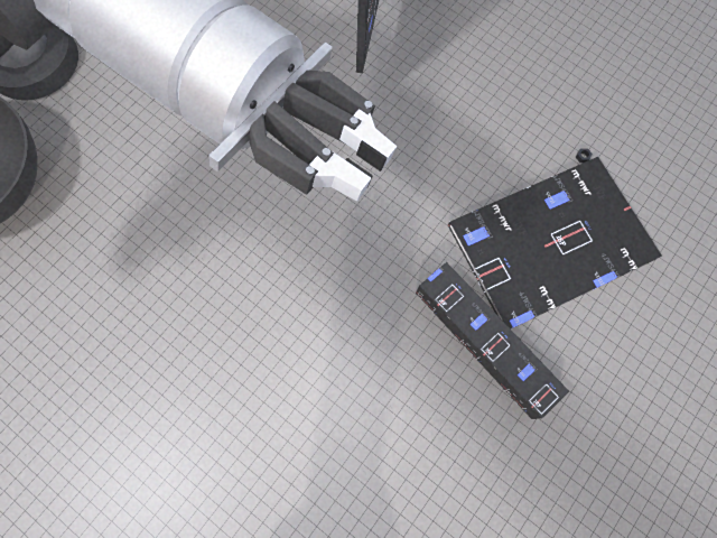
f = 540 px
Please estimate how far the box @ (492, 342) lies from the book @ (552, 242). Report lengths in cm. Round it.
=> ~15 centimetres.
The surface at (486, 428) from the surface at (278, 241), distance (cm)? Round it.
=> ~32 centimetres.
dist the surface at (502, 212) to the surface at (615, 212) (cm)? Round it.
=> ~14 centimetres.
